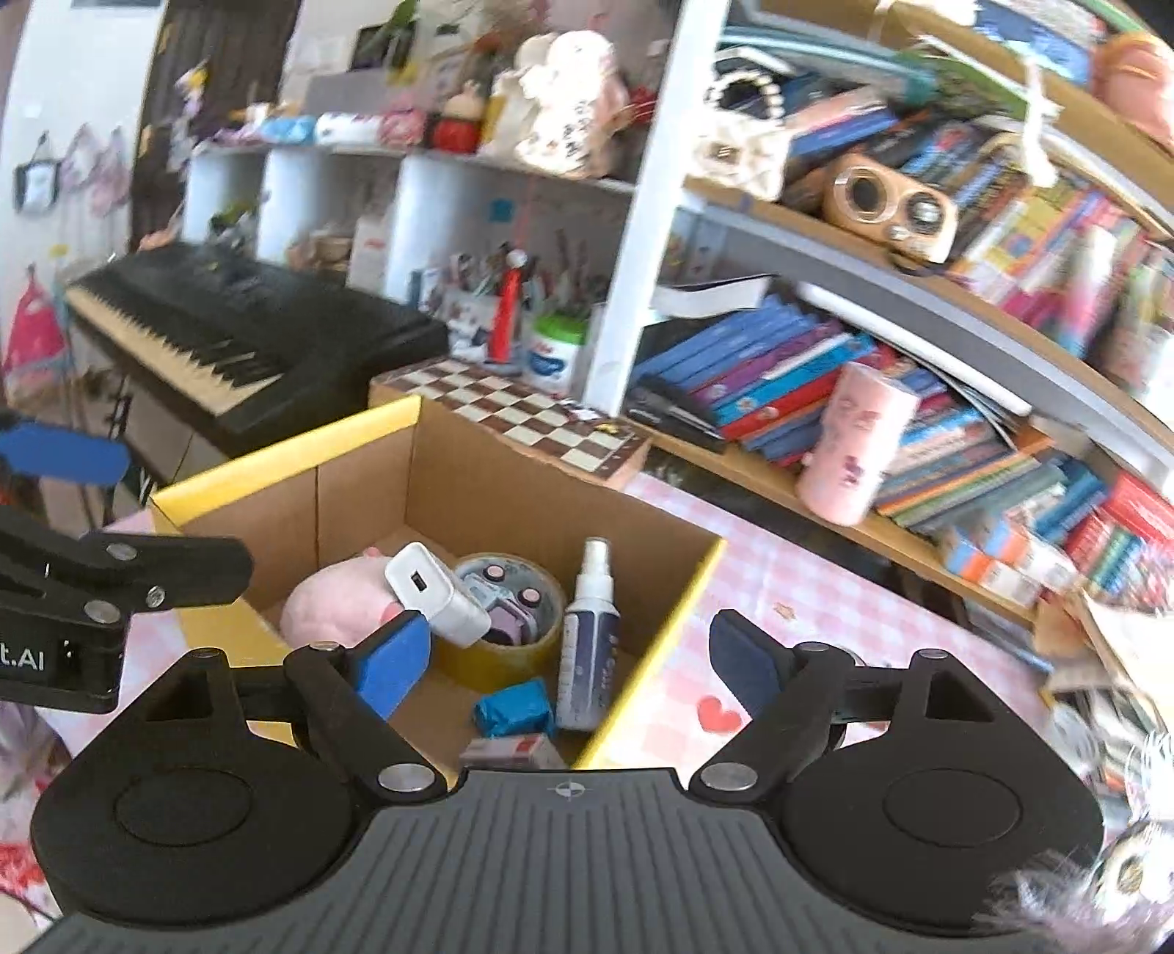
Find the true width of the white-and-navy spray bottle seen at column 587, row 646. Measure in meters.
That'd be about 0.03 meters.

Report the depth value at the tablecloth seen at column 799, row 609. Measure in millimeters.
Roughly 462 millimeters from the viewpoint.

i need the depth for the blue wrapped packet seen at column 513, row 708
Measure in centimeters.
Looks like 28 centimeters.

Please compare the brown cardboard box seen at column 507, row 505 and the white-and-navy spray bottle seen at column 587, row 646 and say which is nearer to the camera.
Pretty sure it's the white-and-navy spray bottle.

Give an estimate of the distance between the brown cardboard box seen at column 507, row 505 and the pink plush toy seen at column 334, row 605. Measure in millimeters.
Around 151 millimeters.

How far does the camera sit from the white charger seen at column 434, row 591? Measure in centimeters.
Roughly 26 centimeters from the viewpoint.

